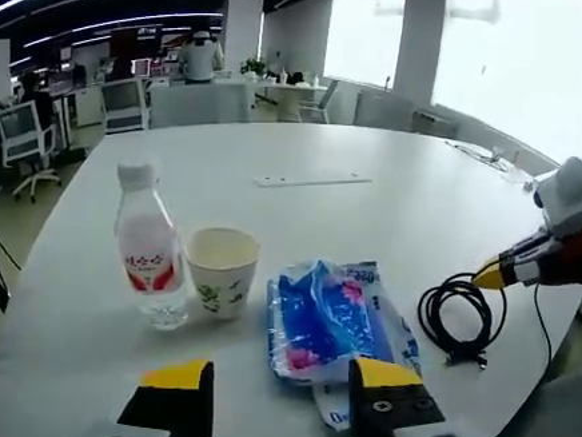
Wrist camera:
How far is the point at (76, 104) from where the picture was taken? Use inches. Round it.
149 in.
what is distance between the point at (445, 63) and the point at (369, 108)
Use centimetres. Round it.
115 cm.
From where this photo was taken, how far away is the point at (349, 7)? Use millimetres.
3430 mm.
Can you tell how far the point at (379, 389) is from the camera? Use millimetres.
80 mm.
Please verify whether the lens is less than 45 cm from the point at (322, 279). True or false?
True.
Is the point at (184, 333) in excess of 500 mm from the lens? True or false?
False.
